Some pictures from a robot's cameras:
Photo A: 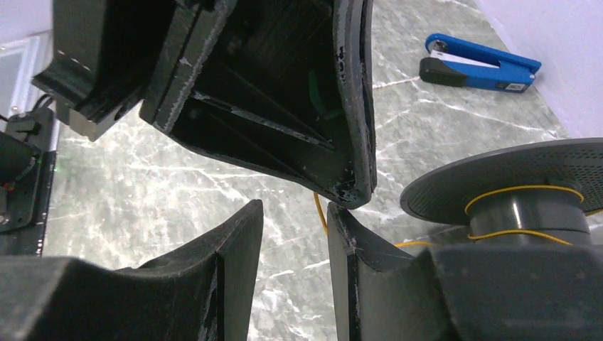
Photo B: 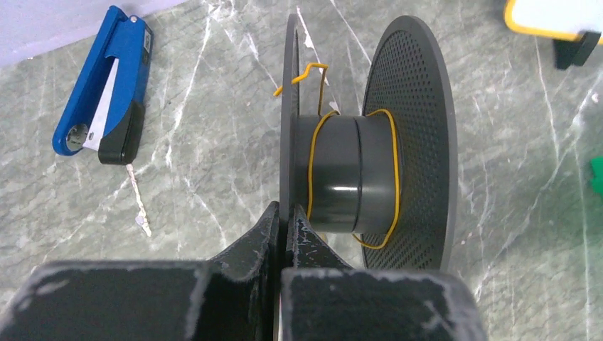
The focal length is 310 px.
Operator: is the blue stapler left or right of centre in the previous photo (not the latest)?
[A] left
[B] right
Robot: [B]
